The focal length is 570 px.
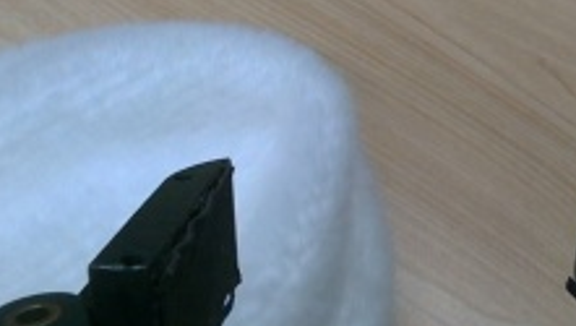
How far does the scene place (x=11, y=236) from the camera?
0.526 feet

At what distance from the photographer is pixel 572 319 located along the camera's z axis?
0.554 feet

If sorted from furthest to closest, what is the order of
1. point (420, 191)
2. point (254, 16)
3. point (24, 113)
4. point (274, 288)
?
1. point (254, 16)
2. point (420, 191)
3. point (24, 113)
4. point (274, 288)

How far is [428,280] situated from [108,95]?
0.110m

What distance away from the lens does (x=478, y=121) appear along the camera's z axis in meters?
0.197

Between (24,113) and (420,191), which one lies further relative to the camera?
(420,191)

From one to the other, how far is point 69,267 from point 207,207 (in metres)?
0.079

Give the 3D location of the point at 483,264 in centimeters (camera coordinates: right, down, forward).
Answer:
(6.3, 3.3, 17.7)

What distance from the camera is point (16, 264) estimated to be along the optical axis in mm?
156

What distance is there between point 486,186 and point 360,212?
4.7 cm

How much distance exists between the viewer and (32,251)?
0.157 meters

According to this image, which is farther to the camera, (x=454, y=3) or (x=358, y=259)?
(x=454, y=3)

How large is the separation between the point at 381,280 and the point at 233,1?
0.390ft

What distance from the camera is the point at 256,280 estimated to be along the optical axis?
144 millimetres

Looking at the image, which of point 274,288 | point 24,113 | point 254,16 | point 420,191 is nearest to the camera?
point 274,288

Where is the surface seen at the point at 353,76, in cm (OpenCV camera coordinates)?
(2.4, -3.1, 20.5)

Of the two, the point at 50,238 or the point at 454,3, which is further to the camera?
the point at 454,3

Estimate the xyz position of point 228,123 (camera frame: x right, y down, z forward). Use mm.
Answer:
(-16, -11, 165)

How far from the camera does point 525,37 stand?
210 mm

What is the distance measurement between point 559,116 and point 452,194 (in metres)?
0.053

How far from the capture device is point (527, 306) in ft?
0.561

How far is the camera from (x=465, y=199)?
185mm
